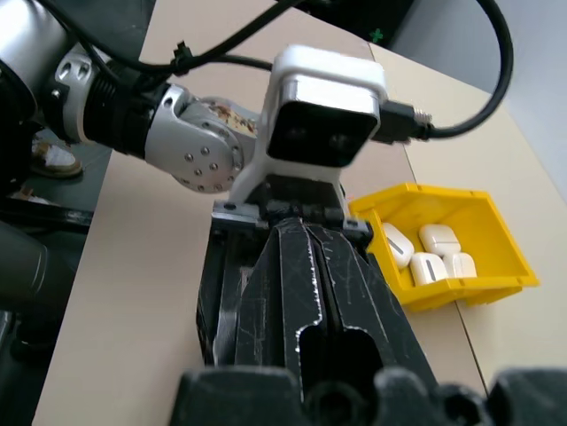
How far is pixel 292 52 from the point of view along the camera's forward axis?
0.406 ft

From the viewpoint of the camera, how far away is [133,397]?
0.232m

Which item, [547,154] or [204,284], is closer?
[204,284]

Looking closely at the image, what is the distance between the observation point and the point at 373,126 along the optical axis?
129 mm

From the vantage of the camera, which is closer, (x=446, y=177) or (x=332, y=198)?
(x=332, y=198)

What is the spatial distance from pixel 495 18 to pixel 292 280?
16.2 cm

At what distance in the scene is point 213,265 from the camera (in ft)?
0.437

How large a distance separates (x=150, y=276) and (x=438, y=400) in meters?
0.265

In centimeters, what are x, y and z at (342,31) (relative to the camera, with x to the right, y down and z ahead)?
(12.1, -34.7, 66.4)

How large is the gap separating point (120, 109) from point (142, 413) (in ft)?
0.649

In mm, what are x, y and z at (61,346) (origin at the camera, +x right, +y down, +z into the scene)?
(-146, 89, 232)

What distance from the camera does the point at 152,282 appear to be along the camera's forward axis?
279 millimetres

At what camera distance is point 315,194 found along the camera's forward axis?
0.155 metres

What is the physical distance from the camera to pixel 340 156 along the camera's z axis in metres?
0.148

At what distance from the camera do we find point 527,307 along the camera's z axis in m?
0.421

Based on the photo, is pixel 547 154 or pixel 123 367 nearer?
pixel 123 367

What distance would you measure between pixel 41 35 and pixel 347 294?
24.7 centimetres

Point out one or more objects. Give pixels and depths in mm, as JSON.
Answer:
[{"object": "yellow bin", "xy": [461, 227], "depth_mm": 416}]
